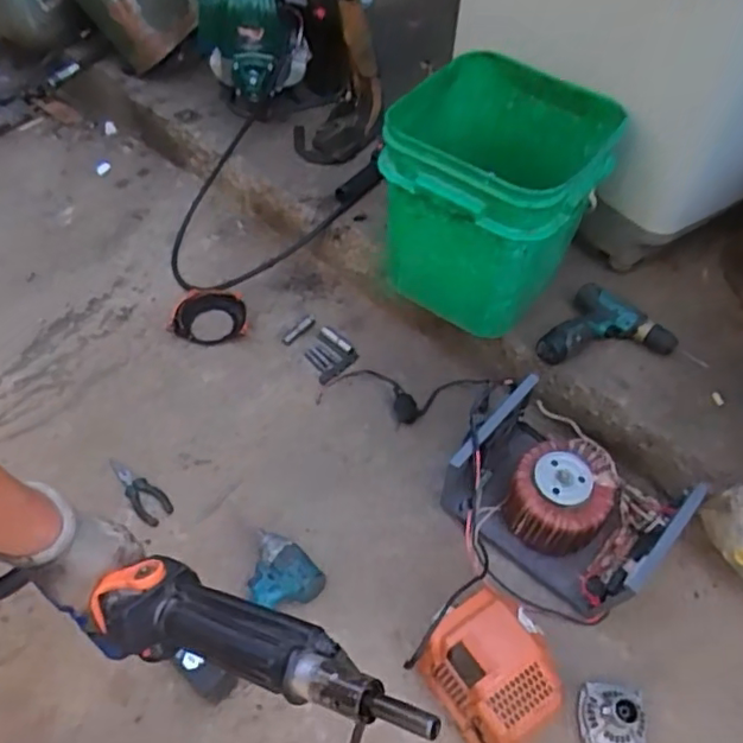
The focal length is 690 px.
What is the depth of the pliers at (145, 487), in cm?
120.1
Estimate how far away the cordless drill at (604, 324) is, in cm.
118.5
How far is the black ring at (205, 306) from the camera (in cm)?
138.6
